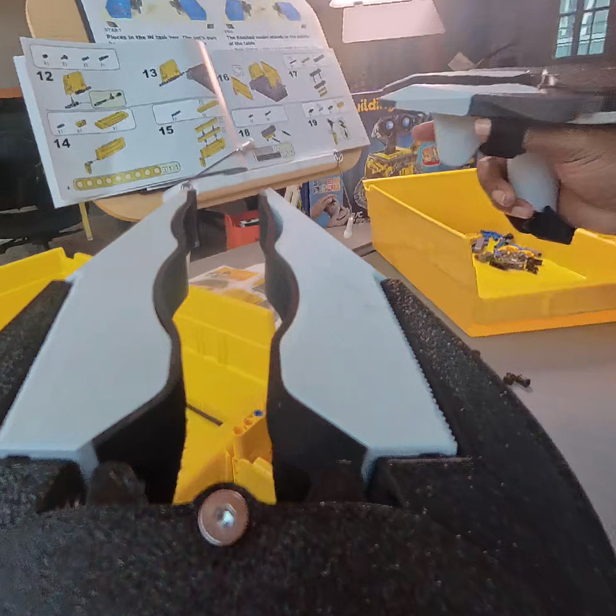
closer to camera: the spot at 327,392 or the spot at 603,361? The spot at 327,392
closer to camera: the spot at 99,498 or the spot at 427,318? The spot at 99,498
closer to camera: the spot at 228,263 or the spot at 263,349? The spot at 263,349
